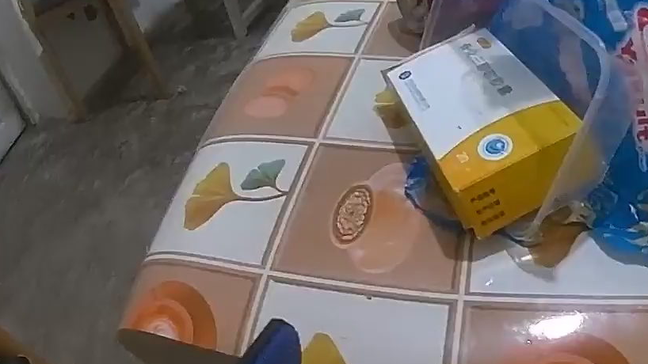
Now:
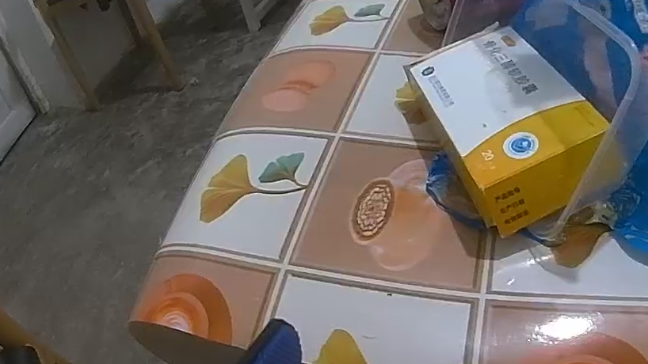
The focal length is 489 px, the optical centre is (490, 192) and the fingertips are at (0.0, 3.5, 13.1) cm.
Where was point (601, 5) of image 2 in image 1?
[574, 5]
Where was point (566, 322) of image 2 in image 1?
[544, 322]
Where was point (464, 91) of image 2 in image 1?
[439, 94]
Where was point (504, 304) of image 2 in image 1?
[482, 305]
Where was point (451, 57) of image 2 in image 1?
[428, 60]
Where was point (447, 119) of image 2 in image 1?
[423, 122]
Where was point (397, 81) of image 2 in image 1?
[376, 85]
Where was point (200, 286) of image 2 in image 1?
[185, 293]
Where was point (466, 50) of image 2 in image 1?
[443, 53]
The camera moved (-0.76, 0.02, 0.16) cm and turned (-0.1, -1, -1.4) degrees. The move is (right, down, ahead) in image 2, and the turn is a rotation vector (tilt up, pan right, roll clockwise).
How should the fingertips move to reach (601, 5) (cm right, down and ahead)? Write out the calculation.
In image 1: (574, 5)
Lens distortion: too large to triangulate
Estimated depth ≈ 24.8 cm
Right of the camera ≈ 6.1 cm
Down from the camera ≈ -10.2 cm
From the fingertips = (right, down, depth) − fingertips = (6.1, -10.2, 24.8) − (0.0, 3.5, 13.1) = (6.1, -13.7, 11.7) cm
Is that point where the fingertips would close? no
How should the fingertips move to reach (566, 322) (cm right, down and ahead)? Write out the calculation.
In image 1: (544, 322)
Lens distortion: small
Corrected for the turn = (544, 322) rotated by (0.1, 1, 1.4) degrees = (549, 323)
Parallax in x = 549 − 566 = -17 px
Pixels from centre = 549 − 490 = 59 px
Depth = (focal length × move right − pixels from centre × move ahead) / parallax = (489 × (-0.76) − 59 × 0.16) / (-17) = (-371.64 − 9.44) / (-17) = -381.08 / (-17) = 22.4 cm
Right of the camera ≈ 3.6 cm
Down from the camera ≈ 6.2 cm
From the fingertips = (right, down, depth) − fingertips = (3.6, 6.2, 22.4) − (0.0, 3.5, 13.1) = (3.6, 2.7, 9.3) cm
Is that point where the fingertips would close? no
